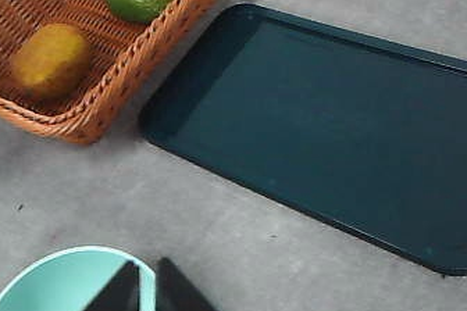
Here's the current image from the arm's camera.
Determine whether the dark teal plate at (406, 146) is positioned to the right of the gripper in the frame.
Yes
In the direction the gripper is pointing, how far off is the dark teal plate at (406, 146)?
0.29 m
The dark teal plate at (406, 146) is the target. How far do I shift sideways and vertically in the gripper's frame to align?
Right 0.18 m, then down 0.09 m
